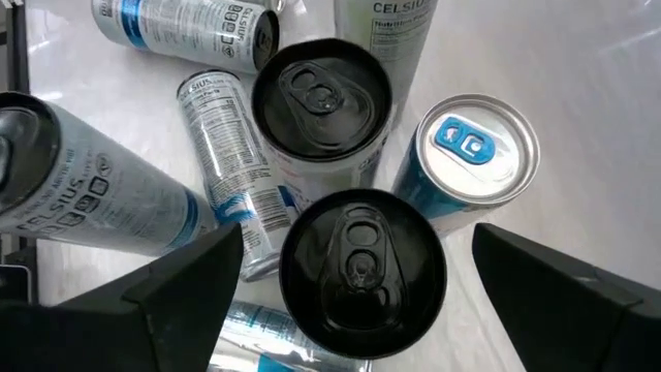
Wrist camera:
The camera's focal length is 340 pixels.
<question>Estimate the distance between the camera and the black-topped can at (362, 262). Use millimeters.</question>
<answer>110</answer>
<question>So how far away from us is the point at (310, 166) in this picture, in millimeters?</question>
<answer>126</answer>
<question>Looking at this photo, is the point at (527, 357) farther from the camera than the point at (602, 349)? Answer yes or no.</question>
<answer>Yes</answer>
